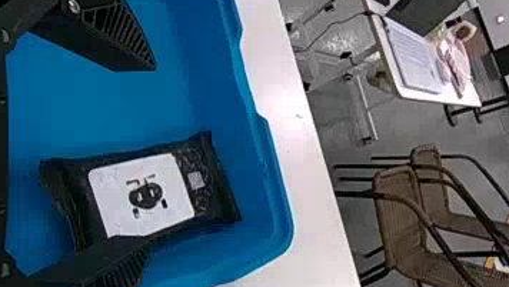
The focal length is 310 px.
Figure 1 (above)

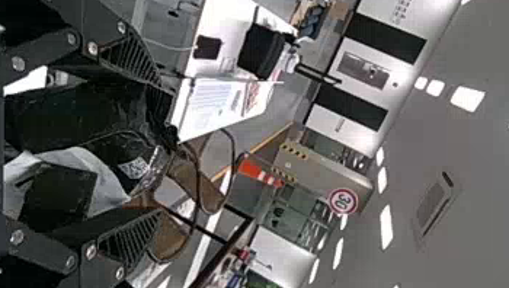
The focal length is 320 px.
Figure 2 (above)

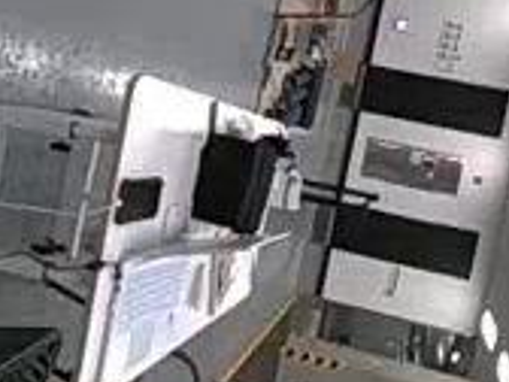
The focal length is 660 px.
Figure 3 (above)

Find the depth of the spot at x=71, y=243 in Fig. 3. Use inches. Close to 94.7 inches.
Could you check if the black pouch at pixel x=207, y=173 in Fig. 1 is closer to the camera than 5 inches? no
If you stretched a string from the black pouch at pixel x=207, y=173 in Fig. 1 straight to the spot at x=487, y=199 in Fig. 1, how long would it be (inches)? About 205.0 inches, straight-line.
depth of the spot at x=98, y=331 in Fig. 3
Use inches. Approximately 45.4 inches.
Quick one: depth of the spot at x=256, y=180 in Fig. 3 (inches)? Approximately 57.0 inches.
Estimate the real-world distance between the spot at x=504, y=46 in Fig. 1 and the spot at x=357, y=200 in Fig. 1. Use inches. I get 342.8 inches.
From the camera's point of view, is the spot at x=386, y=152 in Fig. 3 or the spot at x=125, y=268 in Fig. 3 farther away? The spot at x=386, y=152 in Fig. 3 is further away.
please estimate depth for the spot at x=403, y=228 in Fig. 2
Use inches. That's 174.5 inches.
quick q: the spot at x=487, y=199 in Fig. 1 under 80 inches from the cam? no
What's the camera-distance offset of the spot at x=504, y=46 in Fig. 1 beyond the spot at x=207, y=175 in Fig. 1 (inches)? The spot at x=504, y=46 in Fig. 1 is farther by 292.7 inches.
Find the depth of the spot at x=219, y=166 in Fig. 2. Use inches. Its depth is about 186.1 inches.
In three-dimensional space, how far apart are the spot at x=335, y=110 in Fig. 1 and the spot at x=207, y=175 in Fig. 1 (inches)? About 71.5 inches, straight-line.
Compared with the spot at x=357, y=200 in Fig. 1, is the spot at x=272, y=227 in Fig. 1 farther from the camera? no
